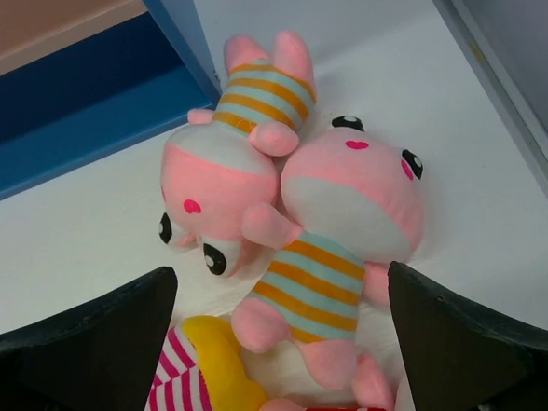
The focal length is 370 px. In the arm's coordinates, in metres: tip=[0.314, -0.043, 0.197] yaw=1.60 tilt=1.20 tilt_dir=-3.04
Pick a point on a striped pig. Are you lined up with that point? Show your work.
Striped pig: at (218, 170)
Spot straight below the gripper: (314, 302)
Error right in the image ≈ -0.065 m
Error up in the image ≈ 0.095 m
Image right, in the arm's axes = (cos(yaw), sin(yaw)) = (cos(1.60), sin(1.60)) = (-0.029, 1.000)
Image up, in the arm's axes = (-sin(yaw), cos(yaw)) = (-1.000, -0.029)
Move = error right × image right + error up × image up = -0.065 × (-0.029, 1.000) + 0.095 × (-1.000, -0.029) = (-0.093, -0.068) m
Target = tip + move = (0.314, -0.043) + (-0.093, -0.068) = (0.221, -0.111) m
Length of the move = √((-0.093)² + (-0.068)²) = 0.115 m
Lined up (within 0.02 m)? 0.115 ≥ 0.02, so no
